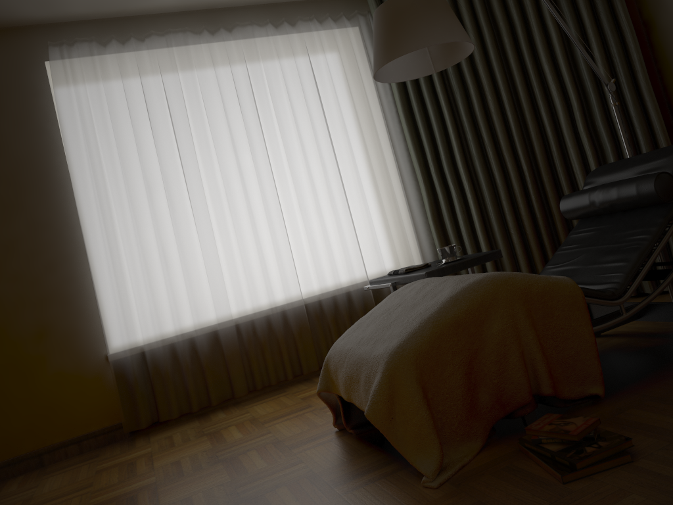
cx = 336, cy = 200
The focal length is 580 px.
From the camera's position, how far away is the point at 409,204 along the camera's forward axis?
156 inches

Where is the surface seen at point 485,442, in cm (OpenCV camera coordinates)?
(47, 77, 185)

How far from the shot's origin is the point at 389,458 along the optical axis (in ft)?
6.44

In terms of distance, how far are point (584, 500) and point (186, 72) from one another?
3090 mm

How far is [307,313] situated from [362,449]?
1.58 meters

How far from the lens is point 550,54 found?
3.63 metres

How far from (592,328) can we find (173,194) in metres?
2.42

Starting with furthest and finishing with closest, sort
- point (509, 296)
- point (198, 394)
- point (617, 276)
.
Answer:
point (198, 394), point (617, 276), point (509, 296)

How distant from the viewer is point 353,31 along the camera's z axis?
4.11 m

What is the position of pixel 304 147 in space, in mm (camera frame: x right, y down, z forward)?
(-208, -344, 3797)

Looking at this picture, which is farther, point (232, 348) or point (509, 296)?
point (232, 348)

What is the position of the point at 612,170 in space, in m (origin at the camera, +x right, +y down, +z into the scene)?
(1.31, -0.14, 2.75)

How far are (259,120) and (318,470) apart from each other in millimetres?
2282

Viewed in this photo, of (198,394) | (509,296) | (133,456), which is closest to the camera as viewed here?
(509,296)

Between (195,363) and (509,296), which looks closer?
(509,296)

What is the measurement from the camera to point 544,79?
3703mm

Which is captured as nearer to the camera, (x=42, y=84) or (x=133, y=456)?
(x=133, y=456)

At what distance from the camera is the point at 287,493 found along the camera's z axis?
6.21 feet

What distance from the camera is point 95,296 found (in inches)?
128

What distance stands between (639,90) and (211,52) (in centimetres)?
261

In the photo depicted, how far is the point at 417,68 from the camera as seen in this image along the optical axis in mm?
2736

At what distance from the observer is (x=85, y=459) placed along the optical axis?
3037 millimetres

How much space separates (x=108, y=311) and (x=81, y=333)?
20 cm
